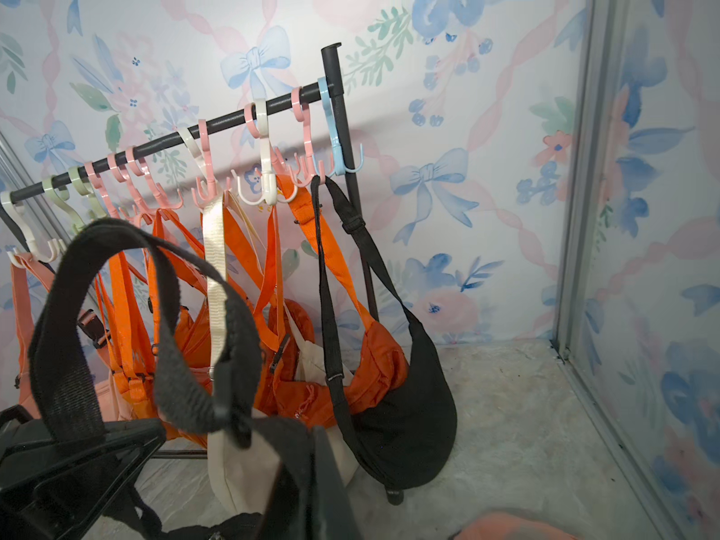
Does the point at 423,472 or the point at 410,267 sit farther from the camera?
point at 410,267
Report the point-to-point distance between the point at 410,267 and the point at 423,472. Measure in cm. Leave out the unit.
37.1
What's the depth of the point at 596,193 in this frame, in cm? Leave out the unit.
58.2
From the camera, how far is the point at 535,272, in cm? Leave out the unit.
70.0
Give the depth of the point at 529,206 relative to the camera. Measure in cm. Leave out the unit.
63.6
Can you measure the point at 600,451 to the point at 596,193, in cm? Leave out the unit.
39.0
